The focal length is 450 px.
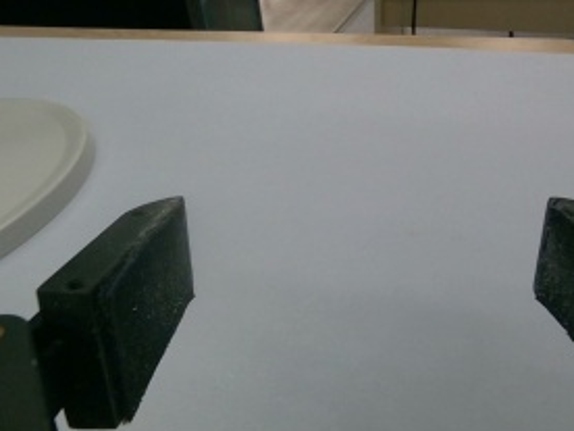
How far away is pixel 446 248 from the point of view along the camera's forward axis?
0.616 feet

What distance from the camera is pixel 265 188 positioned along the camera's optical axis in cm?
24.2

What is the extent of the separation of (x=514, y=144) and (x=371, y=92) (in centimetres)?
11.1

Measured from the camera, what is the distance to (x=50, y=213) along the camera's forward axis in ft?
0.813

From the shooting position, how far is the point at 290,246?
0.669 feet

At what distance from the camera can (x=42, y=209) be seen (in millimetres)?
244

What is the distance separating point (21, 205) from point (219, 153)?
104 mm

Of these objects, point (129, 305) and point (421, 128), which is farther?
point (421, 128)

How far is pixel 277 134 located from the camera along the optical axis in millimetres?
285

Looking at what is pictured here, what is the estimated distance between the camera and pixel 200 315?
18.1 centimetres

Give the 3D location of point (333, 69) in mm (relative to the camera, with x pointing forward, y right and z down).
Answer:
(354, 38, -115)

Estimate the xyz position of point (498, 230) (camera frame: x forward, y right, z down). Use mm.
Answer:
(191, 93, 6)

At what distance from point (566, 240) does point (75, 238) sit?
0.711 ft

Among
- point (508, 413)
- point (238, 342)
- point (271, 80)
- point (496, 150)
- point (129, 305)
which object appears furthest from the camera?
point (271, 80)

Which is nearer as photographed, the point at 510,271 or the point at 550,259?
the point at 550,259

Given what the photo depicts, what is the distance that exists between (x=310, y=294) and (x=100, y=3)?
5.357 feet

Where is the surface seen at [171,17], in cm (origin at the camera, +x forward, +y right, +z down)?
(156.9, -38.5, -67.0)

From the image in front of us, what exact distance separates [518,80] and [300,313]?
241 mm

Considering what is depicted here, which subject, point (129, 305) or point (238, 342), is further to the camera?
point (238, 342)

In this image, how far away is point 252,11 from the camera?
6.934 ft

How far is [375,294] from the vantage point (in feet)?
0.575

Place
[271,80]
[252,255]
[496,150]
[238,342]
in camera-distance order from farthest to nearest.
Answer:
1. [271,80]
2. [496,150]
3. [252,255]
4. [238,342]

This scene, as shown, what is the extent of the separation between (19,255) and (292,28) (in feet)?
8.957
